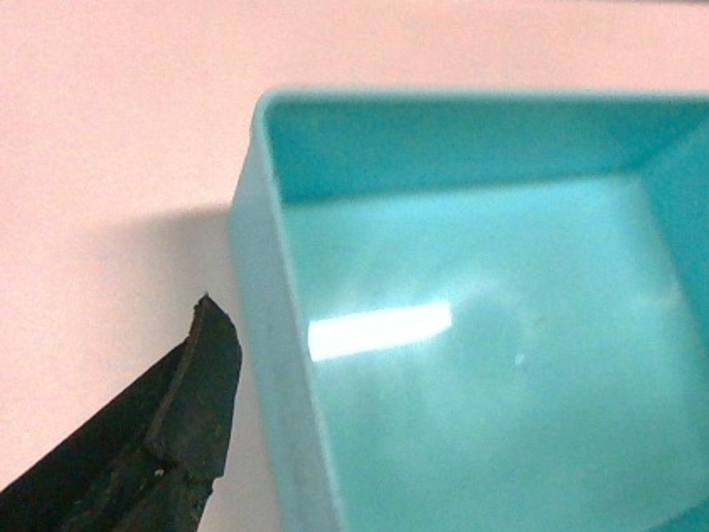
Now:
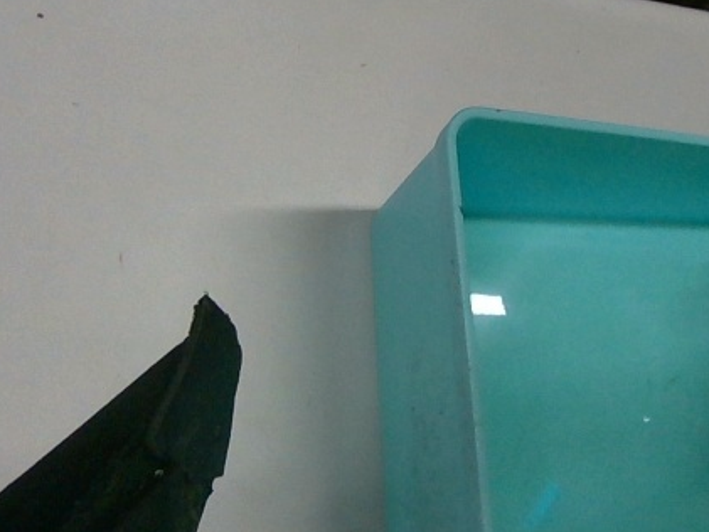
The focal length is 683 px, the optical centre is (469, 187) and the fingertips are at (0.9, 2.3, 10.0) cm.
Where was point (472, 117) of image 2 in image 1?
[274, 99]
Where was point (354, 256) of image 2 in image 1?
[215, 250]
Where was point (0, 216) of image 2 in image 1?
out of view
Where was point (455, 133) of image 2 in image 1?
[262, 119]
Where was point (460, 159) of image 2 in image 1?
[275, 145]
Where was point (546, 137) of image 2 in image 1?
[359, 112]
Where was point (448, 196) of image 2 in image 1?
[268, 184]
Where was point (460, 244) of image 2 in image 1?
[283, 232]
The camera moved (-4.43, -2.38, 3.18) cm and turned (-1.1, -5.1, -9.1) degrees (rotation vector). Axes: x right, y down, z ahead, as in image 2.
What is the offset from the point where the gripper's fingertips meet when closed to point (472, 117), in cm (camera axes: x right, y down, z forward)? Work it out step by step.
Same point in image 1: (274, 99)
Lens distortion: small
Without the rotation = (274, 99) rotated by (1.1, 5.1, 9.1) degrees = (355, 63)
Shift in x = 355 − 472 = -117 px
Pixels from centre = 355 − 469 = -114 px
Depth = (focal length × move right − pixels from centre × move ahead) ÷ shift = (683 × (-4.43) − (-114) × 3.18) ÷ (-117) = (-3025.69 − (-362.52)) ÷ (-117) = -2663.17 ÷ (-117) = 22.8 cm
Right of the camera = (x − centre x) × depth ÷ focal length = (472 − 469) × 22.8 ÷ 683 = 0.1 cm
Down from the camera = (y − centre y) × depth ÷ focal length = (117 − 187) × 22.8 ÷ 683 = -2.3 cm
From the fingertips = (right, down, depth) − fingertips = (0.1, -2.3, 22.8) − (0.9, 2.3, 10.0) = (-0.8, -4.6, 12.8) cm
Between the fingers? no
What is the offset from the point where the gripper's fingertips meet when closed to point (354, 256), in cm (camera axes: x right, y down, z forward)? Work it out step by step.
Same point in image 1: (215, 250)
Lens distortion: small
Without the rotation = (215, 250) rotated by (1.1, 5.1, 9.1) degrees = (277, 200)
Shift in x = 277 − 354 = -77 px
Pixels from centre = 277 − 469 = -192 px
Depth = (focal length × move right − pixels from centre × move ahead) ÷ shift = (683 × (-4.43) − (-192) × 3.18) ÷ (-77) = (-3025.69 − (-610.56)) ÷ (-77) = -2415.13 ÷ (-77) = 31.4 cm
Right of the camera = (x − centre x) × depth ÷ focal length = (354 − 469) × 31.4 ÷ 683 = -5.3 cm
Down from the camera = (y − centre y) × depth ÷ focal length = (256 − 187) × 31.4 ÷ 683 = 3.2 cm
From the fingertips = (right, down, depth) − fingertips = (-5.3, 3.2, 31.4) − (0.9, 2.3, 10.0) = (-6.2, 0.9, 21.4) cm
Between the fingers? no
